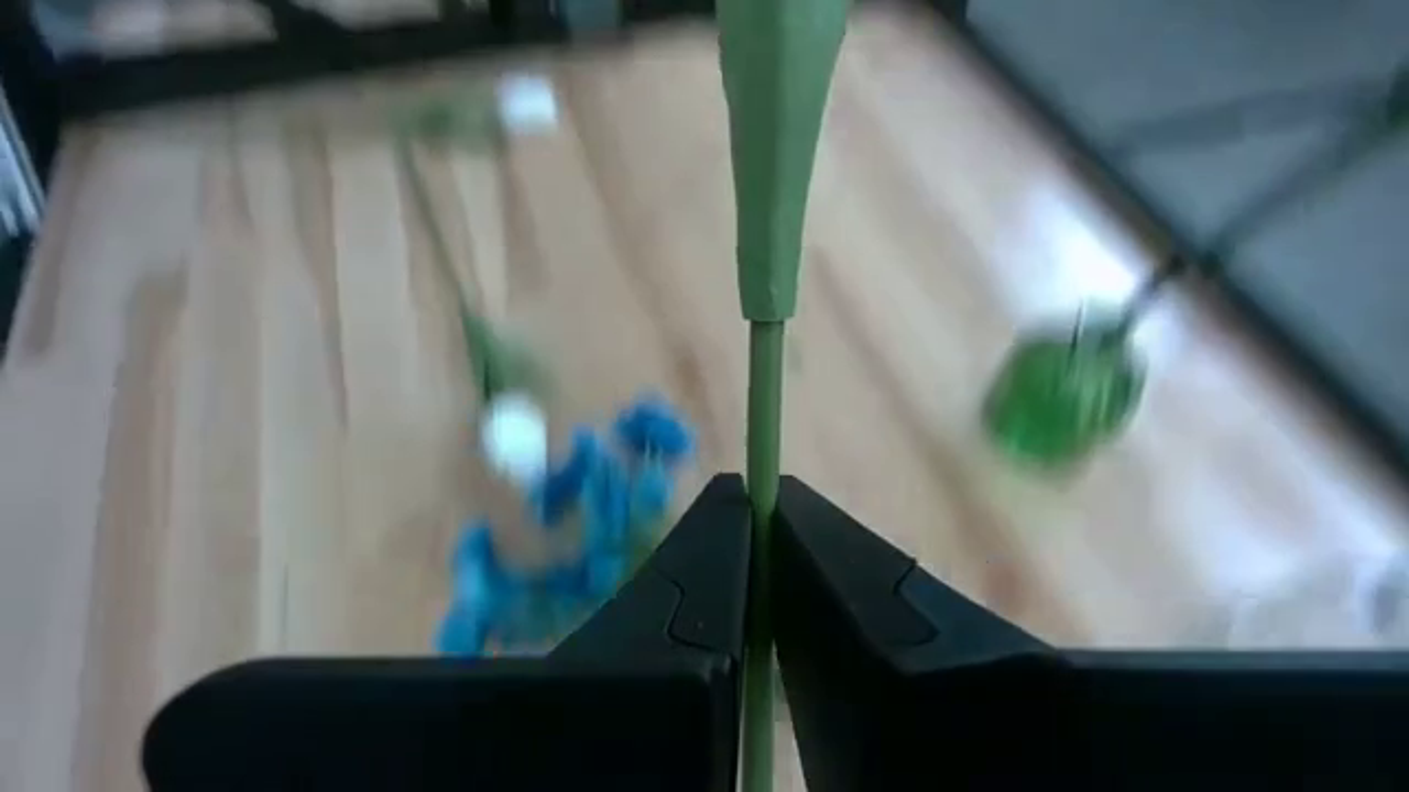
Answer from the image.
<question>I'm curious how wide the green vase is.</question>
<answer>About 0.08 metres.</answer>
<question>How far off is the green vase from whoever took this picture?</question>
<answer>About 0.35 metres.</answer>
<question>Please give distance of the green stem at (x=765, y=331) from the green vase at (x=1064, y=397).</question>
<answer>About 0.31 metres.</answer>
